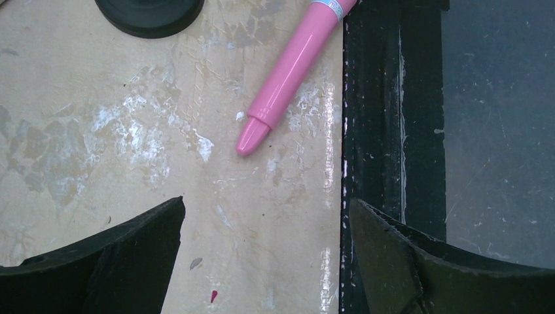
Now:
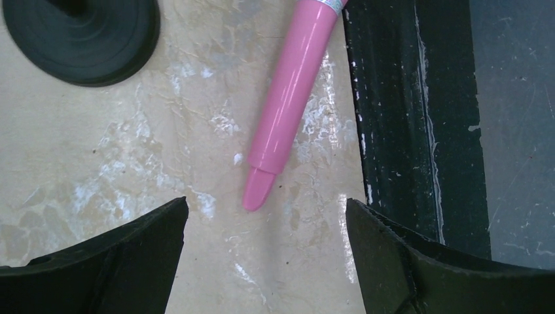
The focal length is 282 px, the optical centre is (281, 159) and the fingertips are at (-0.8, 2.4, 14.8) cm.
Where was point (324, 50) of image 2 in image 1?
[324, 44]
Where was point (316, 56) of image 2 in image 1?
[316, 46]
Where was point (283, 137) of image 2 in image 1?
[280, 100]
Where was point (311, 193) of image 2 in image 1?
[295, 158]
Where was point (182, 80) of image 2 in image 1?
[209, 46]
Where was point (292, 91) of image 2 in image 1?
[292, 66]
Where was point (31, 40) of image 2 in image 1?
out of view
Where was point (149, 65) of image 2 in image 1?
[186, 31]
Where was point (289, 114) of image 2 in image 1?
[287, 85]
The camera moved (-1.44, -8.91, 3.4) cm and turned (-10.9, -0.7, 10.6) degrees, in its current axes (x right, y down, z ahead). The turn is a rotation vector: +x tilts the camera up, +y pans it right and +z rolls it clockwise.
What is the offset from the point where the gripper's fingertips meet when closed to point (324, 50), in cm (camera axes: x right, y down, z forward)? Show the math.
Match in image 1: (324, 44)
Lens distortion: small
Without the rotation = (324, 44) rotated by (10.9, 0.7, -10.6) degrees = (303, -32)
Disparity in y = -32 - 50 = -82 px
Pixels from centre = -32 - 159 = -191 px
Depth = (focal length * move down - pixels from centre * move ahead) / disparity = (282 * (-8.91) - (-191) * 3.4) / (-82) = (-2512.62 - (-649.4)) / (-82) = -1863.22 / (-82) = 22.7 cm
Right of the camera = (x - centre x) * depth / focal length = (324 - 281) * 22.7 / 282 = 3.5 cm
Down from the camera = (y - centre y) * depth / focal length = (50 - 159) * 22.7 / 282 = -8.8 cm
From the fingertips = (right, down, depth) - fingertips = (3.5, -8.8, 22.7) - (-0.8, 2.4, 14.8) = (4.3, -11.2, 7.9) cm
Between the fingers? no
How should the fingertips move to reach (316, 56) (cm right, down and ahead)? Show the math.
Match in image 1: (316, 46)
Lens distortion: small
Without the rotation = (316, 46) rotated by (10.9, 0.7, -10.6) degrees = (294, -28)
Disparity in y = -28 - 56 = -84 px
Pixels from centre = -28 - 159 = -187 px
Depth = (focal length * move down - pixels from centre * move ahead) / disparity = (282 * (-8.91) - (-187) * 3.4) / (-84) = (-2512.62 - (-635.8)) / (-84) = -1876.82 / (-84) = 22.3 cm
Right of the camera = (x - centre x) * depth / focal length = (316 - 281) * 22.3 / 282 = 2.8 cm
Down from the camera = (y - centre y) * depth / focal length = (56 - 159) * 22.3 / 282 = -8.1 cm
From the fingertips = (right, down, depth) - fingertips = (2.8, -8.1, 22.3) - (-0.8, 2.4, 14.8) = (3.6, -10.5, 7.5) cm
Between the fingers? no
